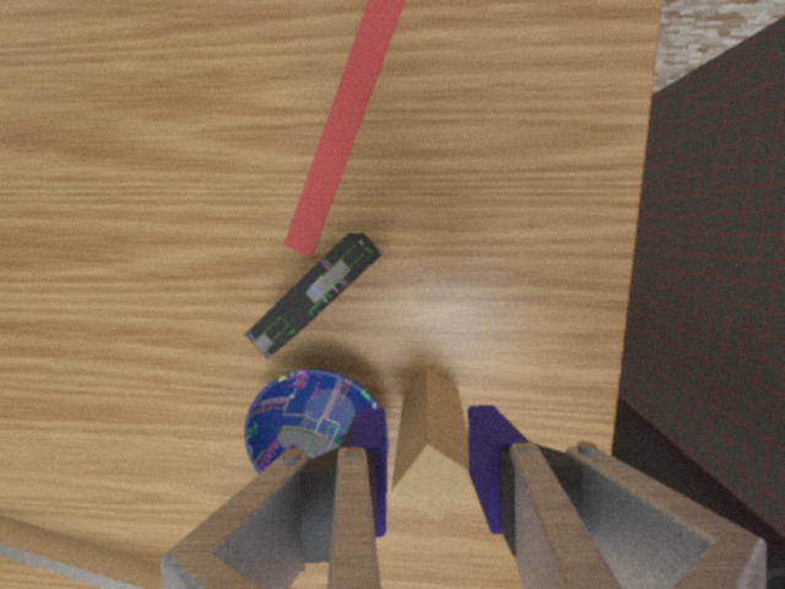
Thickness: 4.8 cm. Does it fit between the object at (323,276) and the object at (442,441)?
yes
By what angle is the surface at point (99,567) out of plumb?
1°
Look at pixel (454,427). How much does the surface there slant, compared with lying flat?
90°
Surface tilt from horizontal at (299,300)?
0°
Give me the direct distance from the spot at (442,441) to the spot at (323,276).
12.1 cm
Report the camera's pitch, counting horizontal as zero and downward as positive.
79°
